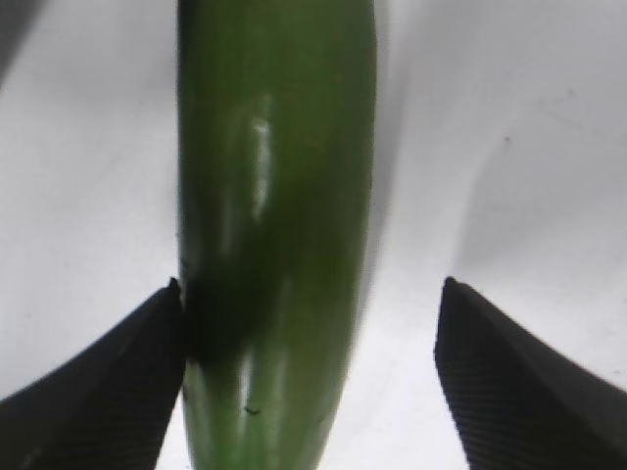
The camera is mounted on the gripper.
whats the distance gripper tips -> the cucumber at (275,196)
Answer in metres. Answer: 0.037 metres
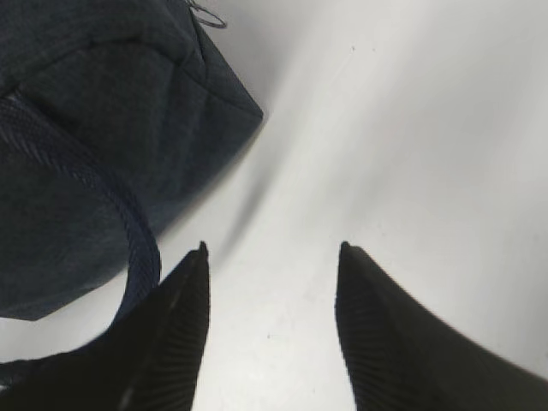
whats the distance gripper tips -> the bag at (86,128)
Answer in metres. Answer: 0.089 metres
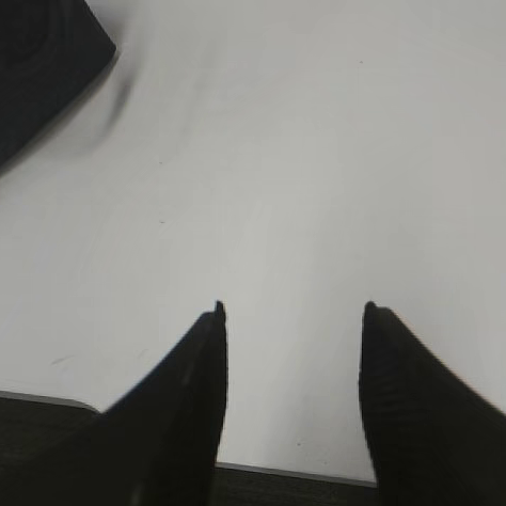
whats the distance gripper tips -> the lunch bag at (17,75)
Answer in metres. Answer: 0.378 metres
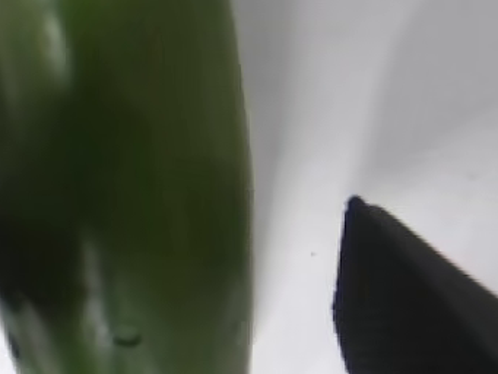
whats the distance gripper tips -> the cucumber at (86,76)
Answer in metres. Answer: 0.041 metres
